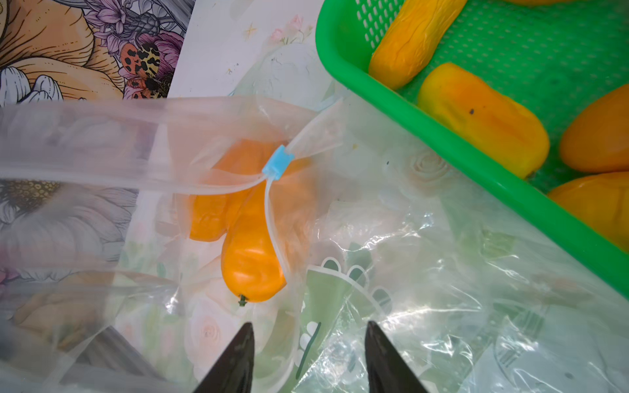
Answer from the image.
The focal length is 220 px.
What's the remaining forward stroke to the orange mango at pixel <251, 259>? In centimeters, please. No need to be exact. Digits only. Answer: 8
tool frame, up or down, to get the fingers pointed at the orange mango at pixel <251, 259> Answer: down
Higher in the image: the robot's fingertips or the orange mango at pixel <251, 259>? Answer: the orange mango at pixel <251, 259>
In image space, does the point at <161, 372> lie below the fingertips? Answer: yes
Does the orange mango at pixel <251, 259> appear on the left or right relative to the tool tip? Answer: left
